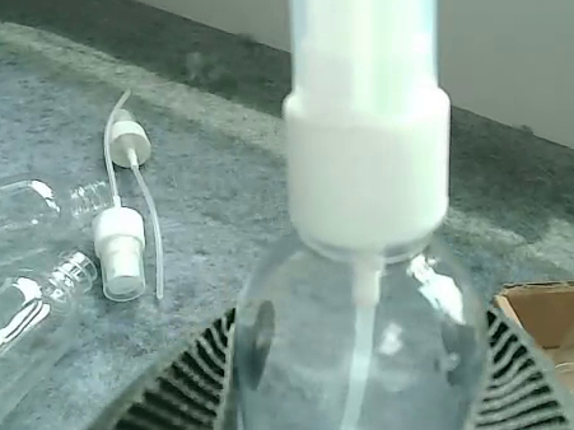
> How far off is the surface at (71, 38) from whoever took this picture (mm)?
Maybe 455 millimetres.
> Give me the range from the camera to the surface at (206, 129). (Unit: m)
Approximately 0.383 metres.
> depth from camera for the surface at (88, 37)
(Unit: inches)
I'd estimate 18.1 inches.
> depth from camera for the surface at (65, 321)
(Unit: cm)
It's roughly 25.5 centimetres from the lens.
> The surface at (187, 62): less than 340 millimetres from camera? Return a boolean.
False
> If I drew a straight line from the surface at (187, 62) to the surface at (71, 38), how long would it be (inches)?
I get 3.5 inches.
